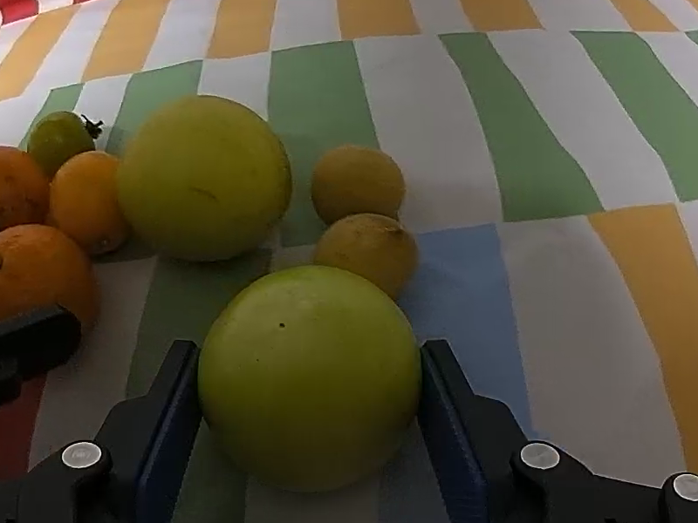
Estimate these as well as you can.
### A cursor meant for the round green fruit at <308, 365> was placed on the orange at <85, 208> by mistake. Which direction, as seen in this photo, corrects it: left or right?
right

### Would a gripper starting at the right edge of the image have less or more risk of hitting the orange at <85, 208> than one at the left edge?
less

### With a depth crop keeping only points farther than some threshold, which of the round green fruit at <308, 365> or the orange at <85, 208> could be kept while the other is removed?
the orange

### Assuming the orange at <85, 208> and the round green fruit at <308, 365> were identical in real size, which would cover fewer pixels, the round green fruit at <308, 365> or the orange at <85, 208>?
the orange

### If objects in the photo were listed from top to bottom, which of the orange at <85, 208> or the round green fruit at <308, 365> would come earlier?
the orange

